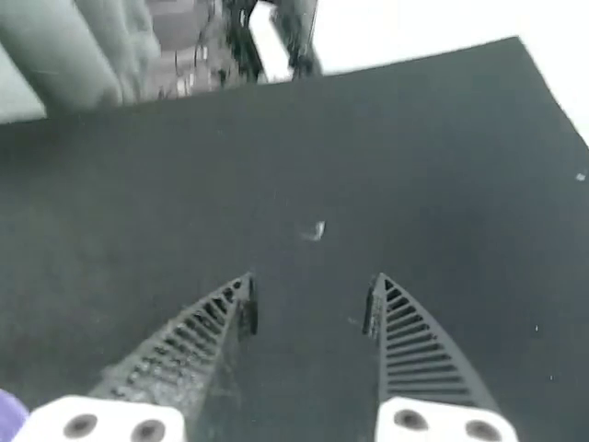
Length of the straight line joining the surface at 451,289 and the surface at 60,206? 13.5 inches
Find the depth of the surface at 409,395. 3.5 inches
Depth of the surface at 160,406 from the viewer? 3.1 inches
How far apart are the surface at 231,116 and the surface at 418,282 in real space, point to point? 9.1 inches
